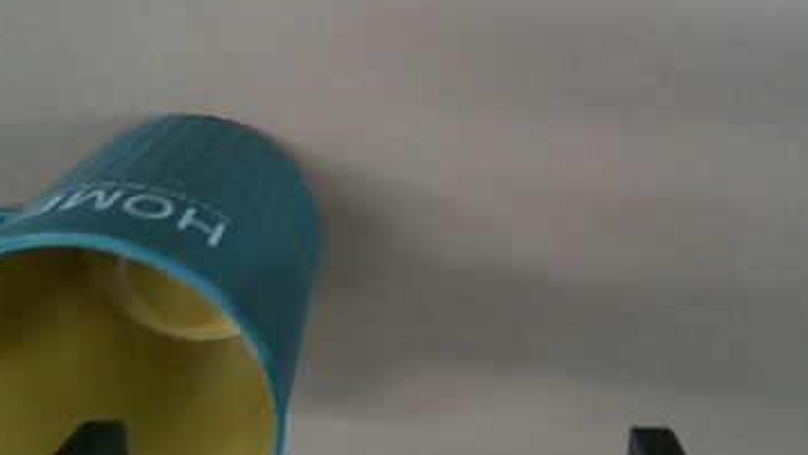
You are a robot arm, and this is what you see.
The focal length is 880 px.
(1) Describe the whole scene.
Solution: A blue mug with a yellow interior is at the left, partly cut off by the edge of the photo, and the word HOME appears upside down on its side. The rest of the view is a plain greyish surface with soft shadows. Two dark gripper tips poke in along the bottom, spread apart.
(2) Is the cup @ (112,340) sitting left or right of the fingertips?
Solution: left
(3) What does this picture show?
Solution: A blue mug with a yellow inside and white lettering sits on a plain, pale surface, with two dark gripper tips at the bottom edge.
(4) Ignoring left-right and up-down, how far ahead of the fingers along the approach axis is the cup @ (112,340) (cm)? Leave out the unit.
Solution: 9.7
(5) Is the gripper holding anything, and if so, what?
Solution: It doesn't appear to be holding anything.
